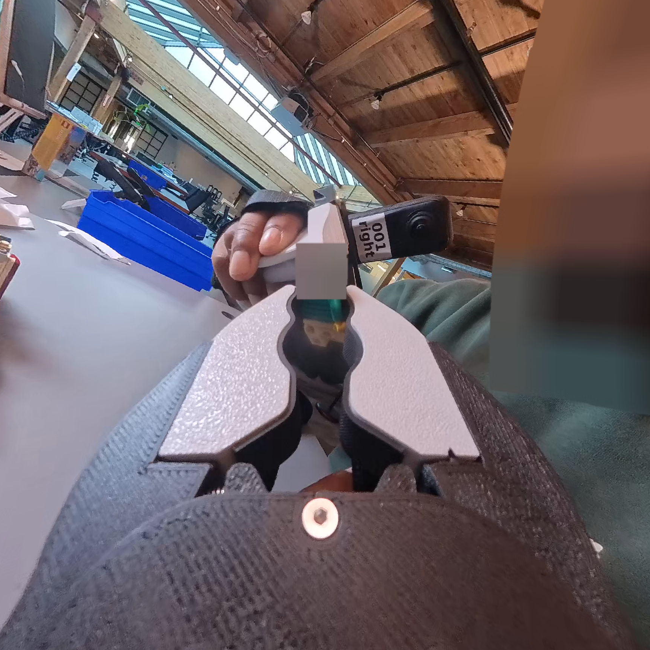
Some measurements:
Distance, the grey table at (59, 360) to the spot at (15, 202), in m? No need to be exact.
0.59 metres
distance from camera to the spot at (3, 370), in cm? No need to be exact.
22 centimetres
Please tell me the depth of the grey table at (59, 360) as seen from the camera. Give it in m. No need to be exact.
0.25 metres
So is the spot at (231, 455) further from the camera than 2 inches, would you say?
Yes
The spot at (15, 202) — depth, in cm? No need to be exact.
59 centimetres
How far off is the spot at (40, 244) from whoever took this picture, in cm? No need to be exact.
42 centimetres
